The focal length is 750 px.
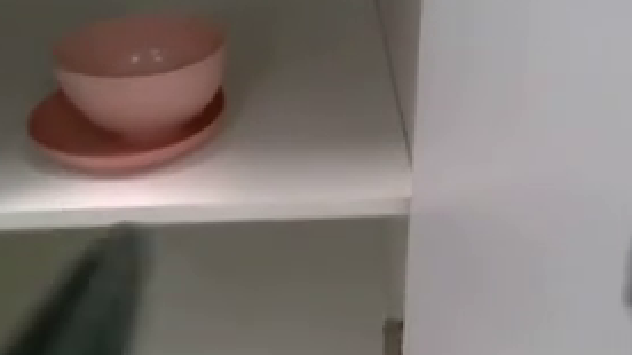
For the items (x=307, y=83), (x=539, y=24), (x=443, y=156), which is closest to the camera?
(x=539, y=24)

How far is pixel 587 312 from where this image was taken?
0.318 metres

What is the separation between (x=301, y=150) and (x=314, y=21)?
0.227 m

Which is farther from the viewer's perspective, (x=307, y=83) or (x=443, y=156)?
(x=307, y=83)

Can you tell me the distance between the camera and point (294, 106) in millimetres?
660

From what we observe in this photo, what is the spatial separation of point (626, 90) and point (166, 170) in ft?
1.307

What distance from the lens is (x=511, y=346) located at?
1.332ft

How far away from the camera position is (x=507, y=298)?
406 millimetres

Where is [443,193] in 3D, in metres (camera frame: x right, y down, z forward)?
(0.084, 0.012, 0.491)

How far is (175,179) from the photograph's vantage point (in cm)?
58.9

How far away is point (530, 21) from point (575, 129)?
0.059 meters

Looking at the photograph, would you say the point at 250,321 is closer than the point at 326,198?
No

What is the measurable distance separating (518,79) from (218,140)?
32.0 cm

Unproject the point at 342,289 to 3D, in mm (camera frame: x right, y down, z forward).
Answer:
(31, 130, 850)

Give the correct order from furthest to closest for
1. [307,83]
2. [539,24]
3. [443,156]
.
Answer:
[307,83] → [443,156] → [539,24]

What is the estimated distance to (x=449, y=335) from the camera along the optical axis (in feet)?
1.669

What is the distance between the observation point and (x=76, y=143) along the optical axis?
60.9cm

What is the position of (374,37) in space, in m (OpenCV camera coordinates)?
(0.058, -0.133, 0.751)

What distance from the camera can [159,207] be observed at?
0.562m

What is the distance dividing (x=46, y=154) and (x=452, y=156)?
1.122 ft

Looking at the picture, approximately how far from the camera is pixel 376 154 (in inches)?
23.49

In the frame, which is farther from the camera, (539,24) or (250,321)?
(250,321)

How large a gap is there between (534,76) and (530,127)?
24 millimetres
